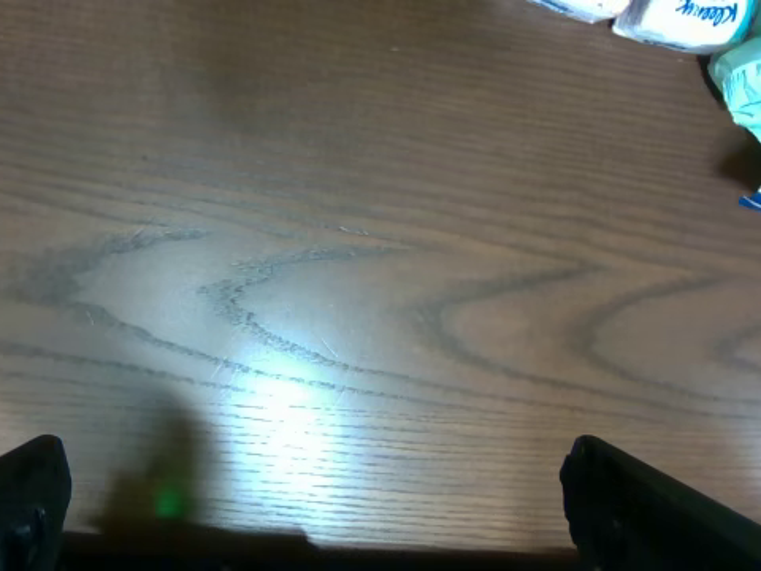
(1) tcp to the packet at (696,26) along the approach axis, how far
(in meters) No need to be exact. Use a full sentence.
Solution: Moving straight along its axis, the tool tip reaches the level of the packet at (696,26) after 0.20 m.
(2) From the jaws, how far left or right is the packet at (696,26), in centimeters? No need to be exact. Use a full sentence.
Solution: Measured sideways from the fingers, the position of the packet at (696,26) is 18 cm right.
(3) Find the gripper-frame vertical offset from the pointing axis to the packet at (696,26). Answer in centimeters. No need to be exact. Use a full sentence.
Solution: The up/down move of the end effector in its own frame that lines it up with the packet at (696,26) is 8 cm up.
